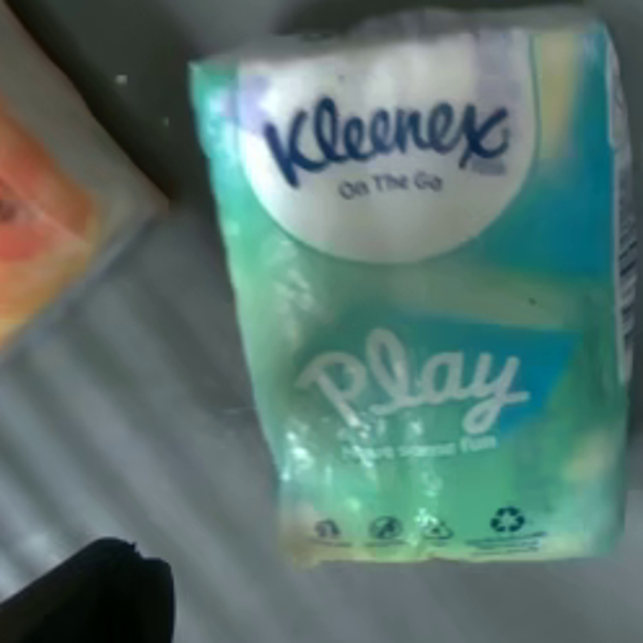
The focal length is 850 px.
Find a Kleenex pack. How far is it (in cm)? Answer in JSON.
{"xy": [413, 138], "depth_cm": 10.0}
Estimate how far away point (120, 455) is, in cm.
15.5
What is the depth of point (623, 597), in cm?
14.7
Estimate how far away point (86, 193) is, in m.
0.116
